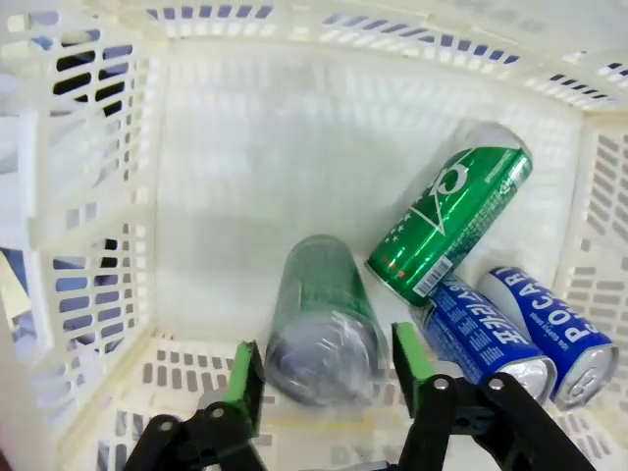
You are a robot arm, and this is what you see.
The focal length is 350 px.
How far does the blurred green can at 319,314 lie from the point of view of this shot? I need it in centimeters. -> The camera is 12.8 centimeters from the blurred green can at 319,314.
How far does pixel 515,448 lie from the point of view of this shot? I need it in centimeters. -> The camera is 7.8 centimeters from pixel 515,448.
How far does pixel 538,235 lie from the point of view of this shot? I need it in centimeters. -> The camera is 27.0 centimeters from pixel 538,235.
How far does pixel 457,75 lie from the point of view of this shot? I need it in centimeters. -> The camera is 23.0 centimeters from pixel 457,75.
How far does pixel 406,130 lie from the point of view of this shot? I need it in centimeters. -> The camera is 24.2 centimeters from pixel 406,130.
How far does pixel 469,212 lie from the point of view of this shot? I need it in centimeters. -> The camera is 20.5 centimeters from pixel 469,212.
